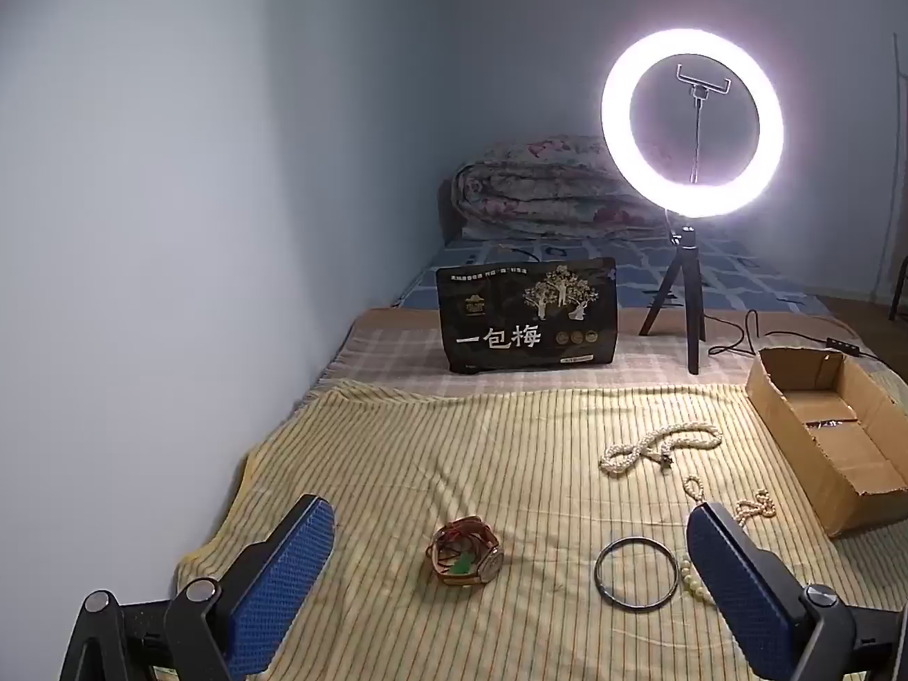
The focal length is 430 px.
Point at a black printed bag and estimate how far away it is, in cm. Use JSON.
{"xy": [503, 313], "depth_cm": 55.7}
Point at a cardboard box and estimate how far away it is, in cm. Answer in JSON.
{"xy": [864, 467], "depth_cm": 35.6}
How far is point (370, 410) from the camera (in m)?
0.51
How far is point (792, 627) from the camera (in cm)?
5.4
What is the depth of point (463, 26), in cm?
124.3
